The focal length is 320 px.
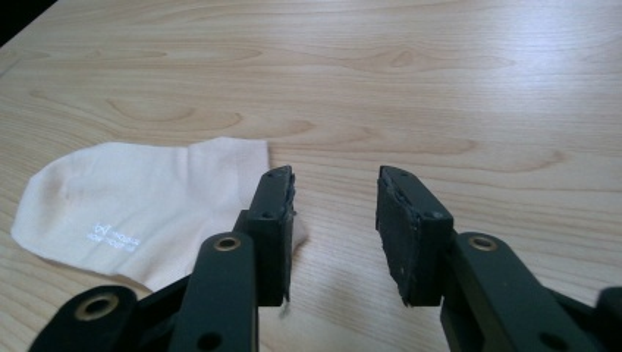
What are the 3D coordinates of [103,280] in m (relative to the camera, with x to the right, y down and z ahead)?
(-0.107, 0.054, 0.163)

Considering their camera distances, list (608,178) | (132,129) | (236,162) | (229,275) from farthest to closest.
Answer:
1. (132,129)
2. (236,162)
3. (608,178)
4. (229,275)

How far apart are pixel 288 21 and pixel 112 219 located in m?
0.188

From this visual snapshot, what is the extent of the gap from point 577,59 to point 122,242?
0.253 metres

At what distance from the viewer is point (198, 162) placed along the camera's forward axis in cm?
19.0

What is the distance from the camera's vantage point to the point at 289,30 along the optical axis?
9.55 inches

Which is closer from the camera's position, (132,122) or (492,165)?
(492,165)

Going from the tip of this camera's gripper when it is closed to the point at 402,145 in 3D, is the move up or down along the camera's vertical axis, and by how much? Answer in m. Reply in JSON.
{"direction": "up", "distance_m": 0.021}

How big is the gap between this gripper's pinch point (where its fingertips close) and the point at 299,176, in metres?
0.054

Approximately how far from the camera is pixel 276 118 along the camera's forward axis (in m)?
0.193

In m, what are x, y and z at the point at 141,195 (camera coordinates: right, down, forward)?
(-0.099, 0.012, 0.187)

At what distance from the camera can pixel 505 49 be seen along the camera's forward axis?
17.4 cm

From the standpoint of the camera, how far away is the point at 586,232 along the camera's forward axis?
0.116 metres

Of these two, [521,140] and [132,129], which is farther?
[132,129]

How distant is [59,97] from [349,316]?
31.9 cm

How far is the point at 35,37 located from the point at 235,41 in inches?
12.39

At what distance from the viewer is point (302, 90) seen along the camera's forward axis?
0.201 m

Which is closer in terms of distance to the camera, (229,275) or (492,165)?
(229,275)

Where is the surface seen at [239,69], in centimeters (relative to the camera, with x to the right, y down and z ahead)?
(-5.1, -7.7, 23.3)

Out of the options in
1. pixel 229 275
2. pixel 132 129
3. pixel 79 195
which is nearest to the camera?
pixel 229 275

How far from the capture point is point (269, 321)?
129 millimetres

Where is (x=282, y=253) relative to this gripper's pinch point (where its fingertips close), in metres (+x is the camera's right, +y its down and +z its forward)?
(-0.015, 0.012, -0.038)

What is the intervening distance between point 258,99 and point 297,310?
0.440ft

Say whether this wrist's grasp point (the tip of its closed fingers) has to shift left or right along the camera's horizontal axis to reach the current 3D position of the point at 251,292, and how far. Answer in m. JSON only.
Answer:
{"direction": "left", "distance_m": 0.019}

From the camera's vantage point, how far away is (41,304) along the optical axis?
16.5 cm

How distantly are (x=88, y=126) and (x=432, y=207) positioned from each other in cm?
27.0

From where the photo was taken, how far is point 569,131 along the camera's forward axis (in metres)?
0.138
